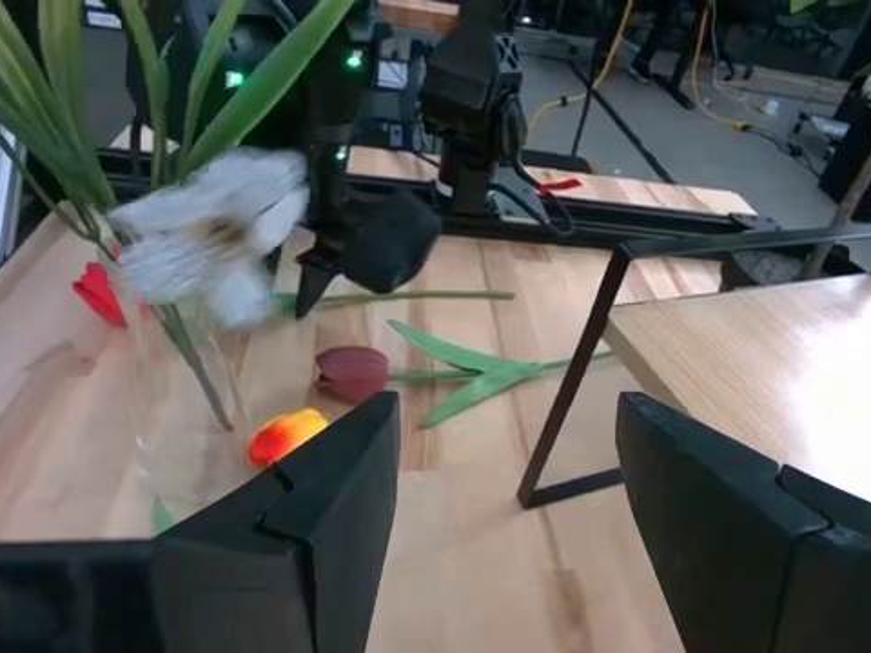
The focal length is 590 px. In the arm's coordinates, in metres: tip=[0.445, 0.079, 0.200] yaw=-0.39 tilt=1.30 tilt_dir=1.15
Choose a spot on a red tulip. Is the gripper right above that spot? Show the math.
Red tulip: pixel (354, 365)
Where the gripper would land: below the image
Gap right in the image ≈ -0.062 m
Gap up in the image ≈ 0.211 m
Image right, in the arm's axes = (cos(yaw), sin(yaw)) = (cos(-0.39), sin(-0.39)) = (0.925, -0.380)
Image up, in the arm's axes = (-sin(yaw), cos(yaw)) = (0.380, 0.925)
Move = gap right × image right + gap up × image up = -0.062 × (0.925, -0.380) + 0.211 × (0.380, 0.925) = (0.023, 0.219) m
Goal = tip + move = (0.445, 0.079) + (0.023, 0.219) = (0.468, 0.298) m
Distance to move = √(0.023² + 0.219²) = 0.220 m
Lined up (within 0.02 m)? 0.220 ≥ 0.02, so no
